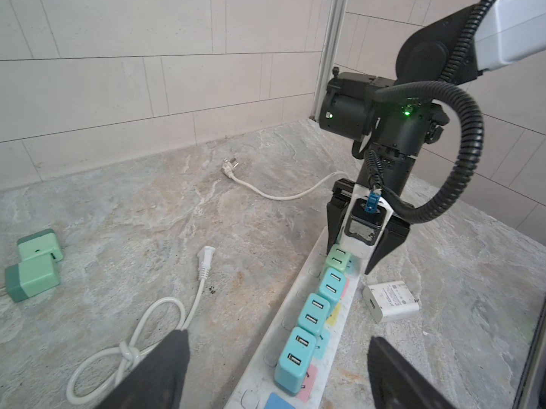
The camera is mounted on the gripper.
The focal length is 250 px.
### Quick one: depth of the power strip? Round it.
27 cm

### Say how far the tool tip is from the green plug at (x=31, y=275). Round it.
38 cm

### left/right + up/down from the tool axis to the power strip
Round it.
2 cm left; 20 cm down

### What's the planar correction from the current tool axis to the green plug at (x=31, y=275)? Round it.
31 cm left; 14 cm down

